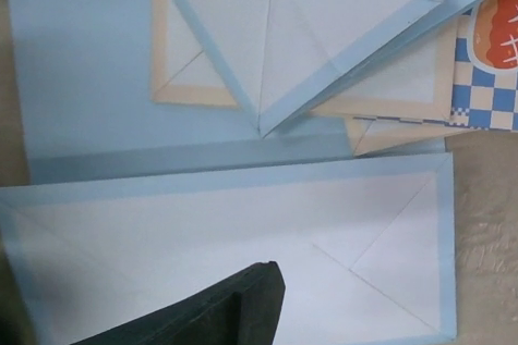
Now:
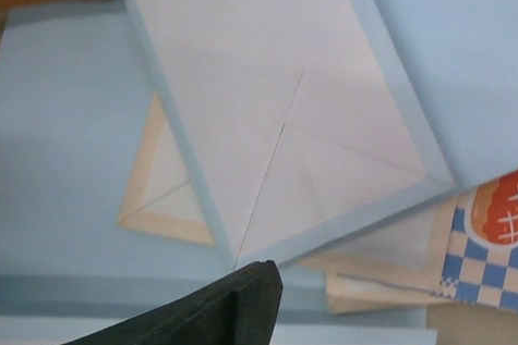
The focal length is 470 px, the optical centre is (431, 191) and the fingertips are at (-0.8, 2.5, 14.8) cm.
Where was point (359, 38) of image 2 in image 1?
out of view
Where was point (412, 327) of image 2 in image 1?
[430, 151]
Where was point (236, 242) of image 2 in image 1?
[255, 98]
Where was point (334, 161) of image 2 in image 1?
[326, 0]
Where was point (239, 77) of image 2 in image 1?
out of view
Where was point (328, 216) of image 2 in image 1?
[330, 55]
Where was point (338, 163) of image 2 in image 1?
[330, 1]
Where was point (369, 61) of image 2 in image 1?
out of view
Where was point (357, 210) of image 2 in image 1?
[355, 44]
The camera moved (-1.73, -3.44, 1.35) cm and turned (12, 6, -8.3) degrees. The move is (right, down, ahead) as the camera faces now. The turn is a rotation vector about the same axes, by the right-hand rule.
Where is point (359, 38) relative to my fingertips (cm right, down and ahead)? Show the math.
In image 1: out of view, so can't triangulate
Depth by eye ≈ 19.4 cm
Right of the camera = (x - centre x) * depth / focal length = (359 - 431) * 19.4 / 470 = -3.0 cm
Down from the camera = (y - centre y) * depth / focal length = (38 - 191) * 19.4 / 470 = -6.3 cm
From the fingertips = (right, down, depth) - fingertips = (-3.0, -6.3, 19.4) - (-0.8, 2.5, 14.8) = (-2.2, -8.8, 4.6) cm
Would closing now pinch that exact spot? no
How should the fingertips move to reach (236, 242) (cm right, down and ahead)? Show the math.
In image 1: (255, 98)
Lens distortion: small
Without the rotation = (255, 98) rotated by (-12, -6, 8.3) degrees = (210, 167)
Shift in y = 167 - 242 = -75 px
Pixels from centre = 167 - 191 = -24 px
Depth = (focal length * move down - pixels from centre * move ahead) / shift = (470 * (-3.44) - (-24) * 1.35) / (-75) = (-1616.8 - (-32.4)) / (-75) = -1584.4 / (-75) = 21.1 cm
Right of the camera = (x - centre x) * depth / focal length = (236 - 431) * 21.1 / 470 = -8.8 cm
Down from the camera = (y - centre y) * depth / focal length = (242 - 191) * 21.1 / 470 = 2.3 cm
From the fingertips = (right, down, depth) - fingertips = (-8.8, 2.3, 21.1) - (-0.8, 2.5, 14.8) = (-8.0, -0.2, 6.3) cm
Would closing now pinch that exact spot? no
